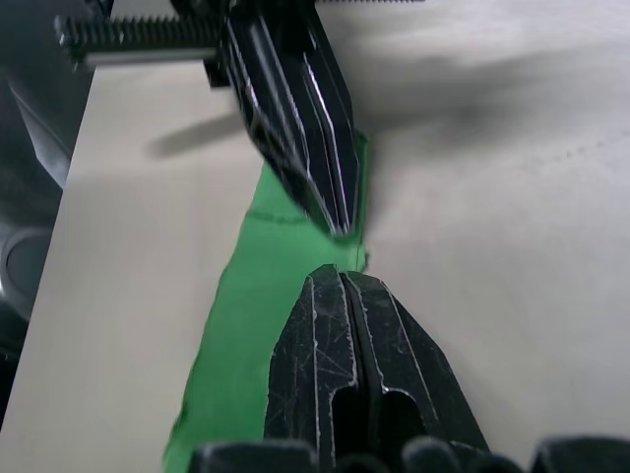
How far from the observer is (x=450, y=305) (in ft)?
0.321

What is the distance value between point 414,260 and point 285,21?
7.9cm

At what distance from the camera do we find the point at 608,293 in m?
0.095

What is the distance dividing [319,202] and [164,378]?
2.32 inches

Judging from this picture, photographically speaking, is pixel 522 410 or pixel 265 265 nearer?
pixel 522 410

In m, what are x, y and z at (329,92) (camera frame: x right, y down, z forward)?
(0.004, -0.041, 0.112)

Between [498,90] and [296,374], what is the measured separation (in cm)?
12.5

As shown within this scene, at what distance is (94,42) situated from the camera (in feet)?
0.350

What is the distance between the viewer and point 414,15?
163 millimetres

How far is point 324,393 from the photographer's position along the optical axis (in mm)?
57

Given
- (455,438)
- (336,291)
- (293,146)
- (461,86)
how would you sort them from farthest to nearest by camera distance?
1. (461,86)
2. (293,146)
3. (336,291)
4. (455,438)

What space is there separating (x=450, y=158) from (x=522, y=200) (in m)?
0.025

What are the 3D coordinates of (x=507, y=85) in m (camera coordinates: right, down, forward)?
(0.069, -0.053, 0.137)

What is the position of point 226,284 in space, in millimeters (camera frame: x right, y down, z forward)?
(-25, 14, 107)

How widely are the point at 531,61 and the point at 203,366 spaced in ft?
0.501

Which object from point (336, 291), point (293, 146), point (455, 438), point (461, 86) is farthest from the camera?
point (461, 86)

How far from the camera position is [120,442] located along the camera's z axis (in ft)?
0.279

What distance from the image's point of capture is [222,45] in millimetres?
115

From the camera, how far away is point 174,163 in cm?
13.6

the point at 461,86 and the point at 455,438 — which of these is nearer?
the point at 455,438

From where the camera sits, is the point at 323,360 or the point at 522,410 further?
the point at 522,410

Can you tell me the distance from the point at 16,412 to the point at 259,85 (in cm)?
10.4

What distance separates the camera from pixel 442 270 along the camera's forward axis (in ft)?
0.340
